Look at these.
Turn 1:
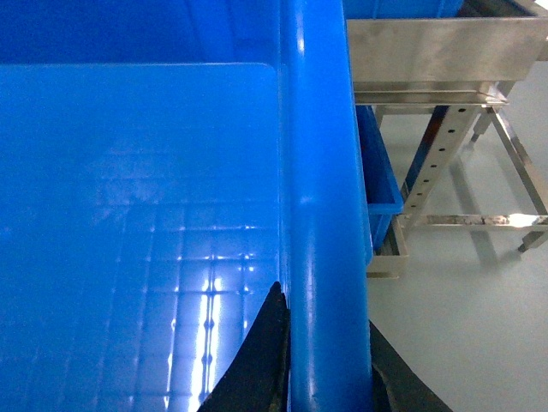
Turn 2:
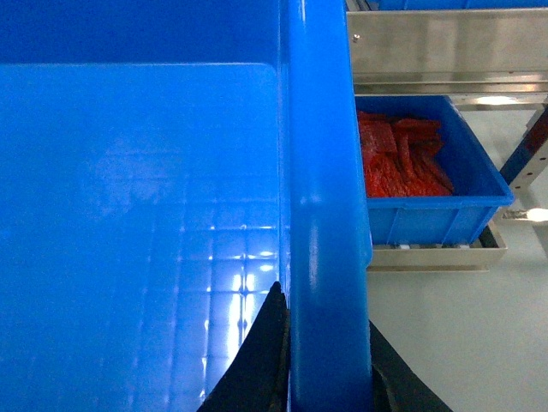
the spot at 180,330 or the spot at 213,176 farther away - the spot at 213,176
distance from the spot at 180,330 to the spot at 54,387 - 0.080 meters
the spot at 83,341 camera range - 0.217 meters
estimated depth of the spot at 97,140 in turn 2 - 0.267 meters
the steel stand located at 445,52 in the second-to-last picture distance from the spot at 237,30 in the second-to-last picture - 0.275 meters
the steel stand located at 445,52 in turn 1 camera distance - 0.405 meters
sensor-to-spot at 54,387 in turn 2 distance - 0.207 meters
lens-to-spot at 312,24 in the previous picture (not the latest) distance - 0.094 meters
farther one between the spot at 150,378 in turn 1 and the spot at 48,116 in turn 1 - the spot at 48,116 in turn 1
